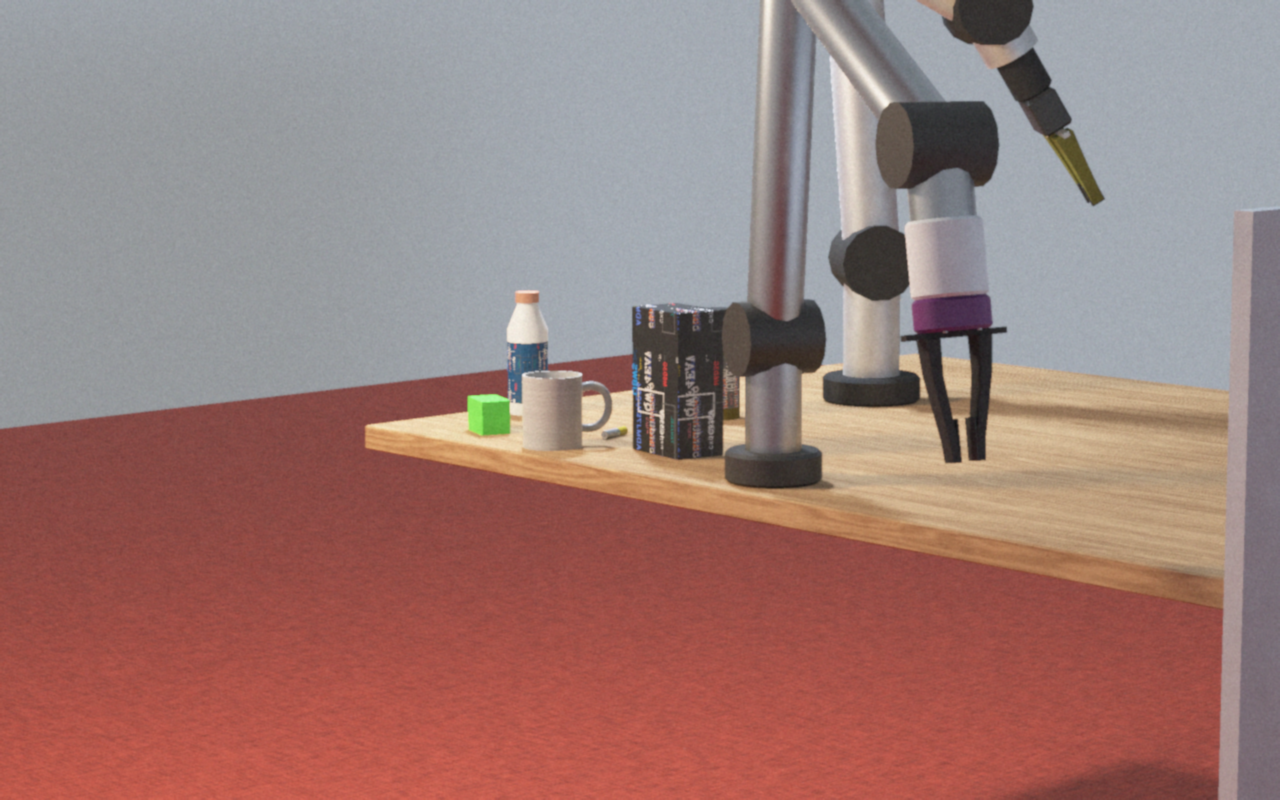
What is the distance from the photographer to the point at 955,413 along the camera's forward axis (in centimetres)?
347.4

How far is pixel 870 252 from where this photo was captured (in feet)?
11.513

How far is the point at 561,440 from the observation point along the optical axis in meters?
3.192

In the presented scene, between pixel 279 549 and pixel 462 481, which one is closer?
pixel 279 549

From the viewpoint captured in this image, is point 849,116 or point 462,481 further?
point 462,481

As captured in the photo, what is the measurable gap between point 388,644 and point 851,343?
1907 mm

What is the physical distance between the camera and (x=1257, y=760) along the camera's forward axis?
248.2 cm

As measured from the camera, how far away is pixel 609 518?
21.348 ft

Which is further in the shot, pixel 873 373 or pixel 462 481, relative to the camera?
pixel 462 481

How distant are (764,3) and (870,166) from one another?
68.1cm

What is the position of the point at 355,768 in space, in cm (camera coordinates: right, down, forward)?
(-45.4, 58.8, 436.8)

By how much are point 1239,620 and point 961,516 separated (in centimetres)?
39.5

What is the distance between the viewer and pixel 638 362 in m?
3.175

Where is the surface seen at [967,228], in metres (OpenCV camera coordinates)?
(0.301, -0.158, 2.519)

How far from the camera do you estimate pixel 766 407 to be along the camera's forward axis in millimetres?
2941

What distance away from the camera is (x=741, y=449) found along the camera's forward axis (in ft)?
9.767

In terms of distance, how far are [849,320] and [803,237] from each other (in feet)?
2.126

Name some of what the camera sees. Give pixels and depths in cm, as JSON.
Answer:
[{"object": "mug", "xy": [558, 410], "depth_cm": 318.6}, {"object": "block", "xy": [489, 415], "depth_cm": 330.9}]
